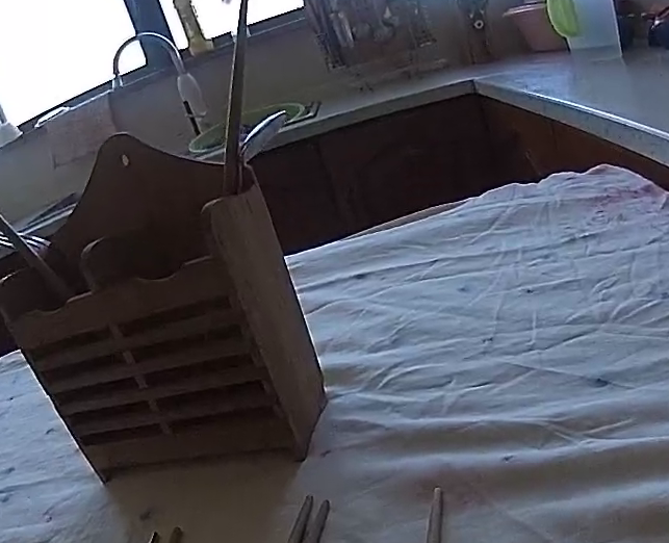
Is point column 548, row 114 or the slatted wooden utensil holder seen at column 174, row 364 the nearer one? The slatted wooden utensil holder seen at column 174, row 364
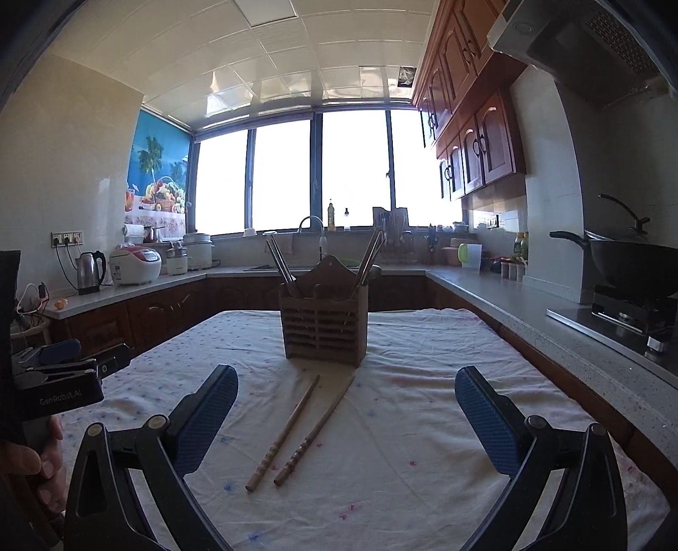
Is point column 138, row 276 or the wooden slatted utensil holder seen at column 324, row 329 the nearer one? The wooden slatted utensil holder seen at column 324, row 329
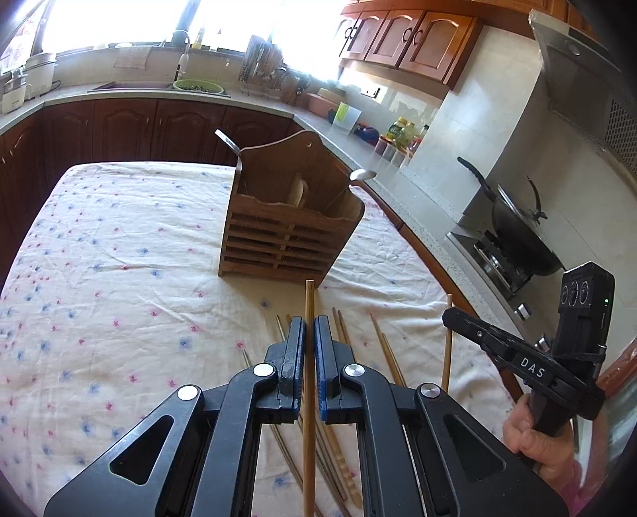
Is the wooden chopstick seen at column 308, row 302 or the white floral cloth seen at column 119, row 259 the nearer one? The wooden chopstick
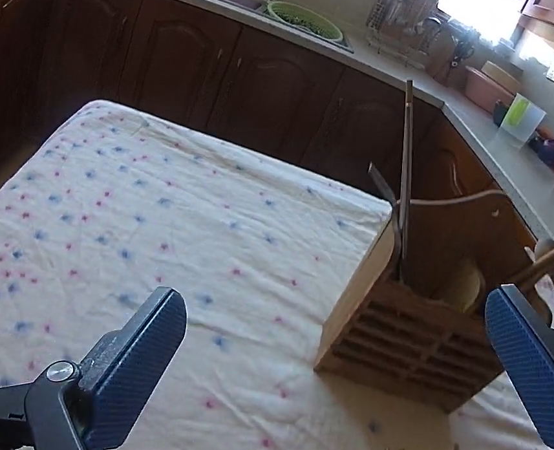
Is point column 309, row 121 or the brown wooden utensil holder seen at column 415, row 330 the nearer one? The brown wooden utensil holder seen at column 415, row 330
